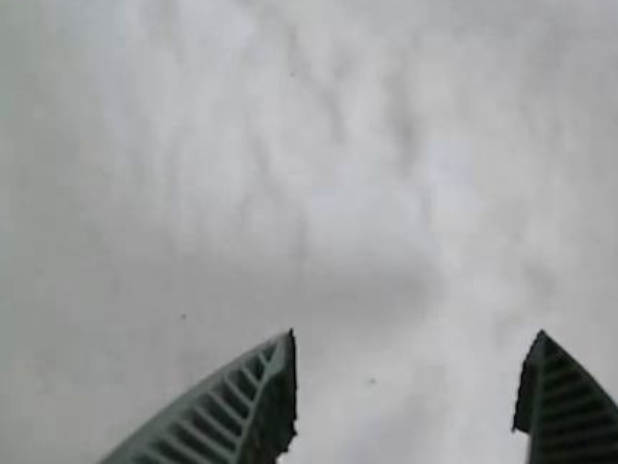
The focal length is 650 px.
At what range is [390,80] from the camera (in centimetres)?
15.7

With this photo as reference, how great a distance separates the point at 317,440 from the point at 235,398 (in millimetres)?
62

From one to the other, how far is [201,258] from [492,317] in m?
0.073

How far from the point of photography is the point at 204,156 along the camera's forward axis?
0.167 meters

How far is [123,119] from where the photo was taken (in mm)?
171

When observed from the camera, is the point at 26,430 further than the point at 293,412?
Yes

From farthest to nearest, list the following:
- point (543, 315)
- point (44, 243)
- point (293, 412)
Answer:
point (44, 243) → point (543, 315) → point (293, 412)

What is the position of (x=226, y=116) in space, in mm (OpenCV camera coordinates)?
(-21, -29, 166)

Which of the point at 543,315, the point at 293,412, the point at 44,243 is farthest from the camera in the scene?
the point at 44,243

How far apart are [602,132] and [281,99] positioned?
3.01 inches

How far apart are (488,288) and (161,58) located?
100 mm

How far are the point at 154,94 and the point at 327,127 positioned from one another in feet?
0.151

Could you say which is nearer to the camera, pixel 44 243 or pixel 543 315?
pixel 543 315

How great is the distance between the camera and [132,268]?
0.170 metres

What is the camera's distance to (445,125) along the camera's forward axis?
155 millimetres

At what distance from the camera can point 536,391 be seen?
0.354 ft

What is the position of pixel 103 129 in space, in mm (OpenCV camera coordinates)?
(-53, -27, 172)

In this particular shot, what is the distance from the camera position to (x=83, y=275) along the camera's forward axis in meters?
0.173

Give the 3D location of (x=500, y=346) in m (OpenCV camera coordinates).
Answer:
(0.045, 0.027, 0.152)

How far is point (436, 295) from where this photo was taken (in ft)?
0.508

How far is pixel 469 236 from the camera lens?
15.4 centimetres

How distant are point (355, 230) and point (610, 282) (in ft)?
0.197
